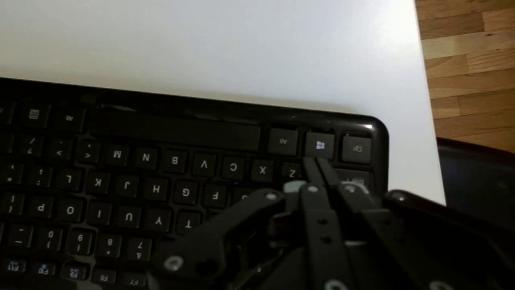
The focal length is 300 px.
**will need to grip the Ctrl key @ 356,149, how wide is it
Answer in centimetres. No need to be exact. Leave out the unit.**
2

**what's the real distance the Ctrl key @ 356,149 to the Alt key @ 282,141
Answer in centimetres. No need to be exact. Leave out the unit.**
5

